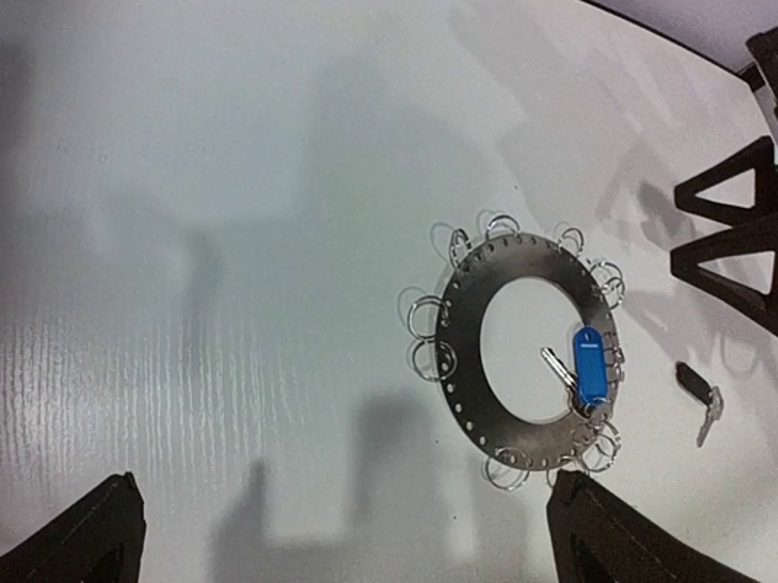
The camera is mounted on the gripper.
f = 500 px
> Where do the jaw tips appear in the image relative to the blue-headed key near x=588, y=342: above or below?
Below.
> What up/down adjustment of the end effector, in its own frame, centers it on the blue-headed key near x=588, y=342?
Down by 0.080 m.
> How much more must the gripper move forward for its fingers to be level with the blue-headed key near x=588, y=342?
0.165 m.
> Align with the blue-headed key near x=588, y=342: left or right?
Right.
